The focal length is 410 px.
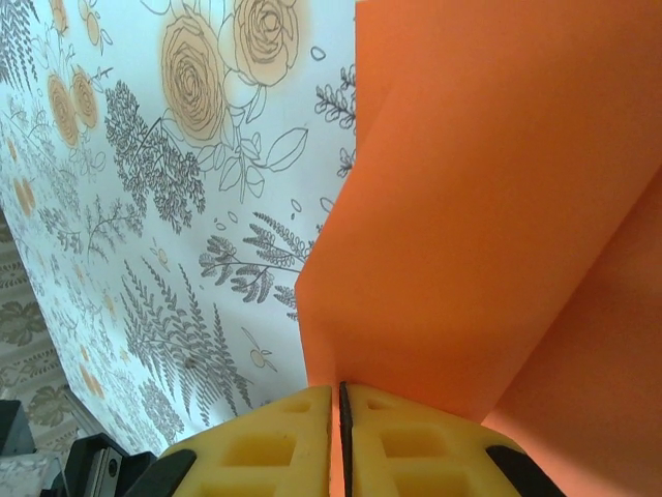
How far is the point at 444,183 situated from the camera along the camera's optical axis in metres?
0.063

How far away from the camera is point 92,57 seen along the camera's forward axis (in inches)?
7.13

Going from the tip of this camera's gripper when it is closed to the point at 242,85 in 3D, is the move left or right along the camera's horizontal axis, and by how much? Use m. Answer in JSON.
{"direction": "left", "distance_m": 0.028}

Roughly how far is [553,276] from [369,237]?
0.101 feet

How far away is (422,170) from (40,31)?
25.1cm

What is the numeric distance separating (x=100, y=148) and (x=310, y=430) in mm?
200

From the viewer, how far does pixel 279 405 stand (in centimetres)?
7.9

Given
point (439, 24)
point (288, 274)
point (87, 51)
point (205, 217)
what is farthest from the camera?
point (87, 51)

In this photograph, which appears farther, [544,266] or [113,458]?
[113,458]

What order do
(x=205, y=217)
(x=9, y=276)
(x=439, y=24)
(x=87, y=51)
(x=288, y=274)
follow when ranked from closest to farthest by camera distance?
(x=439, y=24)
(x=288, y=274)
(x=205, y=217)
(x=87, y=51)
(x=9, y=276)

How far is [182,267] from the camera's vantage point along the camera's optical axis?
18.2cm

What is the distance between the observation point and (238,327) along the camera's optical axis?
163mm

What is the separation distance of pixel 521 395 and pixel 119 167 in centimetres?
19.9

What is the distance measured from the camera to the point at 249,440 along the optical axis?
0.225ft

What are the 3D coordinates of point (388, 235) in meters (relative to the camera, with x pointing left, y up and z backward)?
(-0.010, 0.002, -0.072)

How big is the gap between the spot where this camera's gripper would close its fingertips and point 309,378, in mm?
13

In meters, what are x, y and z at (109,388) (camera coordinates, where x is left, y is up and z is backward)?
(0.213, -0.133, -0.379)

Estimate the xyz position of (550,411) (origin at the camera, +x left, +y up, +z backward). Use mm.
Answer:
(-41, -31, -76)

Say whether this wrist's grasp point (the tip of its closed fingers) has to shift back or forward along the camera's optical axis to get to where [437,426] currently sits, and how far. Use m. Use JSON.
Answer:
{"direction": "back", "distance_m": 0.024}

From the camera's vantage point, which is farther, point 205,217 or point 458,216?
point 205,217

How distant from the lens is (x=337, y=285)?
0.278 feet

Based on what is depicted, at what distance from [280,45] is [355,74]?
0.025m

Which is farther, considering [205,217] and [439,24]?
[205,217]

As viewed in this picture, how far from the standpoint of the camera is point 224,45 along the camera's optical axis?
11.7 cm

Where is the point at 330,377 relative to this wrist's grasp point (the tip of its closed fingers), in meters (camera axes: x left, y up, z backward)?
(0.002, 0.005, -0.002)

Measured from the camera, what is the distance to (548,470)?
0.083 m
